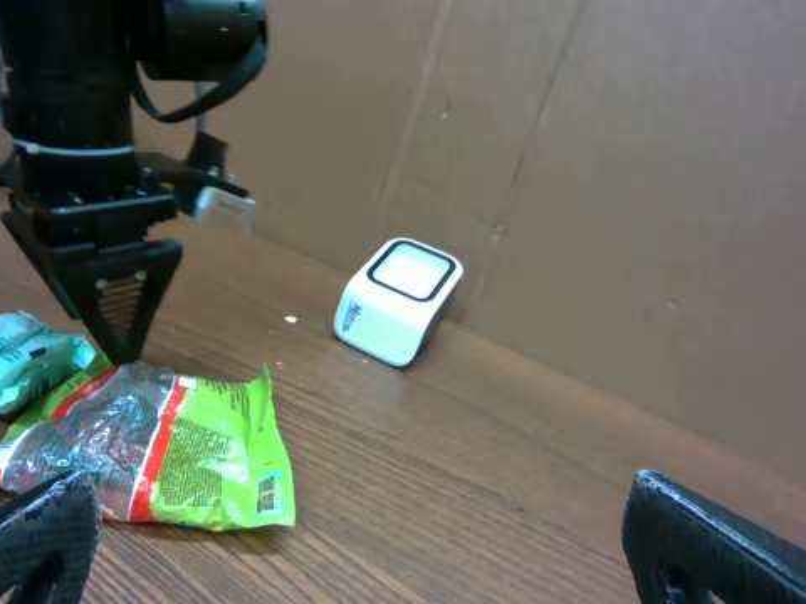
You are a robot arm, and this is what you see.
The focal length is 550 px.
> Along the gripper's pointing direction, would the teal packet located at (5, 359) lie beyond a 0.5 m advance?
No.
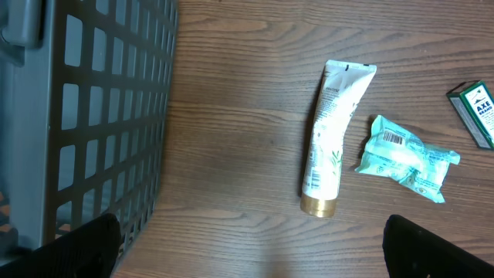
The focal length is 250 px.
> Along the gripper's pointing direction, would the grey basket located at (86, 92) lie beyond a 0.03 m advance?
Yes.
